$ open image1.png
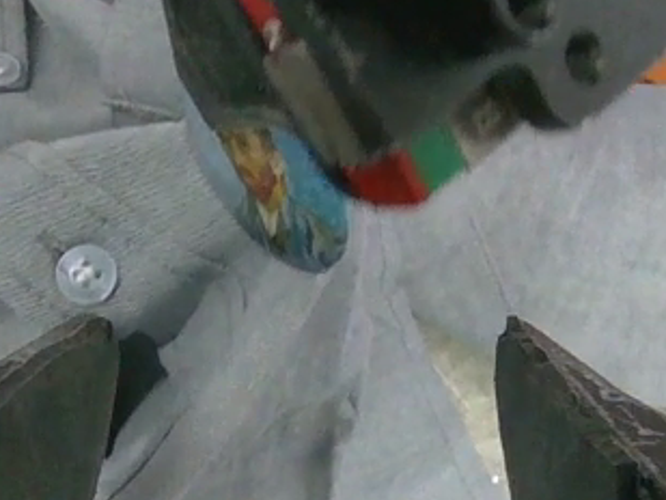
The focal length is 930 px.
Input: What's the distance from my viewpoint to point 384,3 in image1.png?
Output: 0.061 meters or so.
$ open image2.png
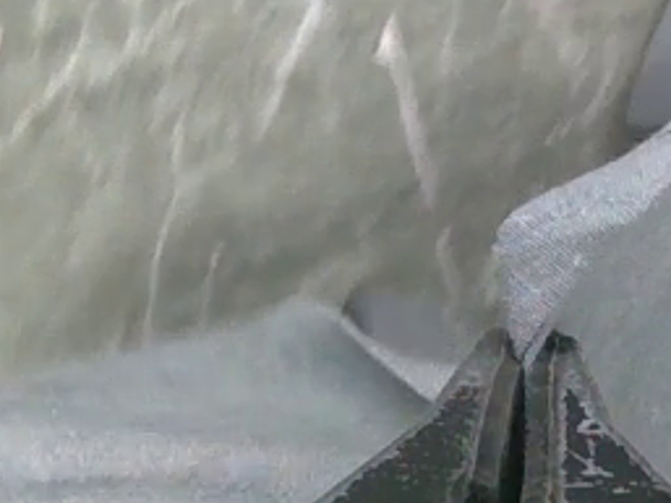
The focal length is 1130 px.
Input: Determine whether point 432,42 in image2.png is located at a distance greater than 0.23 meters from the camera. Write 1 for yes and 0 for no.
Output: 1
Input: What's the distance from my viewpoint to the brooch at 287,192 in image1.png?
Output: It's 0.152 meters away.
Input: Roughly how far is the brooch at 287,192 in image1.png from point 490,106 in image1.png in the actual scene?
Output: That's roughly 0.085 meters.
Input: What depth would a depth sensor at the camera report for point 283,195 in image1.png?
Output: Approximately 0.154 meters.
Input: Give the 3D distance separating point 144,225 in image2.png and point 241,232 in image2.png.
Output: Just about 0.040 meters.
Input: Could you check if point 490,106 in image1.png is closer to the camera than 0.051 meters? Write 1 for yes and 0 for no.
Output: 0
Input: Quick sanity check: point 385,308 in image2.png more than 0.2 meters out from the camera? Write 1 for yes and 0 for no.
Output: 1
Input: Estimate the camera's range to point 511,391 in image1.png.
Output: Its depth is about 0.135 meters.
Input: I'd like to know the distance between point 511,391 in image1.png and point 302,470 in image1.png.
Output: ~0.165 meters
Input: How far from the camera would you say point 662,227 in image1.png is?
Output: Roughly 0.330 meters from the viewpoint.
